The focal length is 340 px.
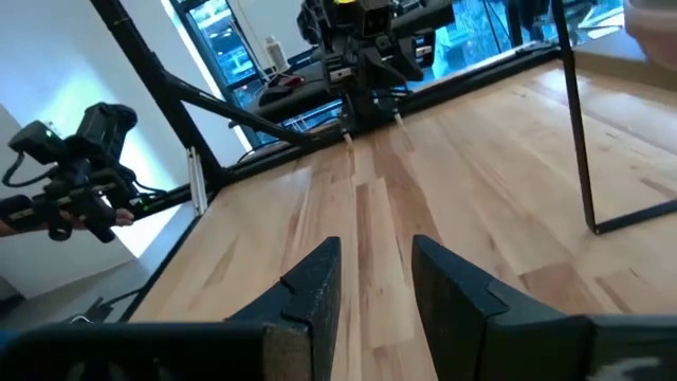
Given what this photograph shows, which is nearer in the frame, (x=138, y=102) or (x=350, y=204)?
(x=350, y=204)

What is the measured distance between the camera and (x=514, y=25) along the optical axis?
2086 millimetres

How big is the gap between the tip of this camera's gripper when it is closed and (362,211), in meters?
0.338

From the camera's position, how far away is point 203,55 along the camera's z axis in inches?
128.98

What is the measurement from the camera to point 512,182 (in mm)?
375

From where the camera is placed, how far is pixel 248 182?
0.733 metres

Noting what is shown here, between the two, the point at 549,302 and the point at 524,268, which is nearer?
the point at 549,302

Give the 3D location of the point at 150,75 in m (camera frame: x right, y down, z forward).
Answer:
(-0.368, -0.220, 0.648)

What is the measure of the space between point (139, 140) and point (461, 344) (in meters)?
3.287

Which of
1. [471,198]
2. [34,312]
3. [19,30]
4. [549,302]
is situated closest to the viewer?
[549,302]

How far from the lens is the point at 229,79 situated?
3383 mm

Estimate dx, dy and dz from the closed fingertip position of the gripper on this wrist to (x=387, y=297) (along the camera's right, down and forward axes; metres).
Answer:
(0.028, 0.076, 0.195)

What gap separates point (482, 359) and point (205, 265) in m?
0.486

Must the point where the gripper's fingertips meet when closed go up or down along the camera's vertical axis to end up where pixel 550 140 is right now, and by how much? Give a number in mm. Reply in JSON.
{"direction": "up", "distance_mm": 81}

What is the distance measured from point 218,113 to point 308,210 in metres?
0.333

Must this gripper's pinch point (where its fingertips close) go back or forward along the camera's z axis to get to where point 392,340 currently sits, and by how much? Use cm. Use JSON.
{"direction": "forward", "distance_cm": 15.6}

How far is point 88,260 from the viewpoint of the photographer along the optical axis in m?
2.927

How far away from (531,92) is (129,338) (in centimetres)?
64.0

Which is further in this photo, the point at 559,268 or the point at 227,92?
the point at 227,92

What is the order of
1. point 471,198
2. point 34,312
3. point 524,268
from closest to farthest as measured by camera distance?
1. point 524,268
2. point 471,198
3. point 34,312

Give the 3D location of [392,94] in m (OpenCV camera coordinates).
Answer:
(0.099, -0.197, 0.703)

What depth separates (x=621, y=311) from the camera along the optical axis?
21.7 cm

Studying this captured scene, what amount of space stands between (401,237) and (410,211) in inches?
1.81

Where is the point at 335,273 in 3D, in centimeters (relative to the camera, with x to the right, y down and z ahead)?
(-0.2, 1.9, 8.1)

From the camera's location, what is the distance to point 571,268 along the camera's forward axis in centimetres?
25.7

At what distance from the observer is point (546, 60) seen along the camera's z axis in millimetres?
641

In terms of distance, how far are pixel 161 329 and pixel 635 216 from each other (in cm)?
34.6
